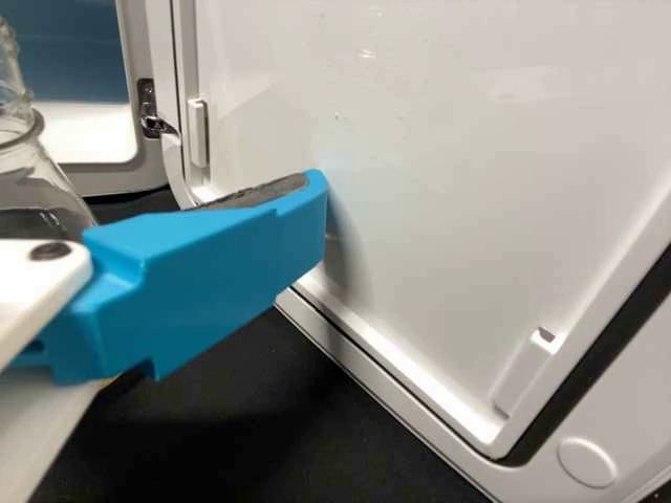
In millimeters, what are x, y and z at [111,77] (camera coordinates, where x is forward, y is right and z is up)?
(378, -184, 142)

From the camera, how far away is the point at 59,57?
1.253 ft

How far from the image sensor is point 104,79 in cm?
37.5

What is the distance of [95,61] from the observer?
1.273ft

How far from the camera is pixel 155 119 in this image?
28.1cm

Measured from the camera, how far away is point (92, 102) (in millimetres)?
354

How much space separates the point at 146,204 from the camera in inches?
12.23

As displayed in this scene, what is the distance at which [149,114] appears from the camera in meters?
0.279

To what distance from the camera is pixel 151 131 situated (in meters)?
0.284

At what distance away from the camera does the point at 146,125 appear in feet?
0.897
